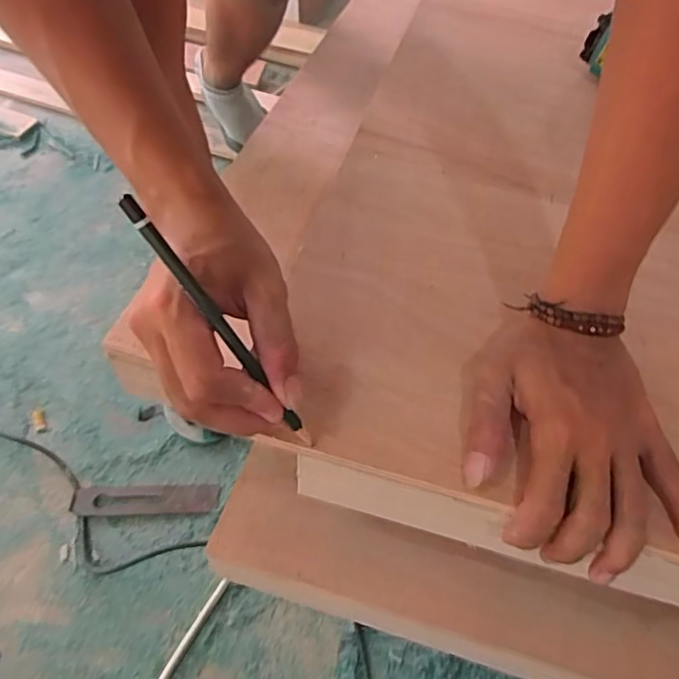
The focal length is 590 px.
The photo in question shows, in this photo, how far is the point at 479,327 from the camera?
1.285ft

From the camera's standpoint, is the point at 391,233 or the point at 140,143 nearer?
the point at 140,143

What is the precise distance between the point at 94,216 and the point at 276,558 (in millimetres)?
881

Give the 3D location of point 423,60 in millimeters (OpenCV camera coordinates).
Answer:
(86, -283, 589)

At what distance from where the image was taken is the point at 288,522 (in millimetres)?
460

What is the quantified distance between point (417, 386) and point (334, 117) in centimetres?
41.0

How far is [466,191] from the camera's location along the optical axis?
480 millimetres

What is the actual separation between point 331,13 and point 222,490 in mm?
1555

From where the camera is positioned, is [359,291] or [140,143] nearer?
[140,143]

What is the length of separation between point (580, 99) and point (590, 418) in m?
0.41

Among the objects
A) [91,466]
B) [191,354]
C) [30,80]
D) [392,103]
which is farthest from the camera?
[30,80]

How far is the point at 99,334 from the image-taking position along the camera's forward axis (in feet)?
3.10

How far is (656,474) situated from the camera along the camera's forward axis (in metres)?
0.32

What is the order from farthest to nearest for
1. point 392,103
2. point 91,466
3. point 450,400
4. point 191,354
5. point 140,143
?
1. point 91,466
2. point 392,103
3. point 450,400
4. point 140,143
5. point 191,354

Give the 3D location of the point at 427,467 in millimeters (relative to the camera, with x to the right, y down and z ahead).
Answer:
(50, 72, 331)

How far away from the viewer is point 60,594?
718 mm

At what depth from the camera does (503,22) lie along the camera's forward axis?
683 millimetres

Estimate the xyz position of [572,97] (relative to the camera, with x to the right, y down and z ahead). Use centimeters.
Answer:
(23.5, -24.4, 57.7)

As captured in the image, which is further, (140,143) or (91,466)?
(91,466)

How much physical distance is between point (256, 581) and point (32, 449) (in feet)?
1.73

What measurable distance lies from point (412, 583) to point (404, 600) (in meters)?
0.01

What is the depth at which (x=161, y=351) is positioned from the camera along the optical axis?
29.9cm

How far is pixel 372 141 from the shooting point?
1.661 feet
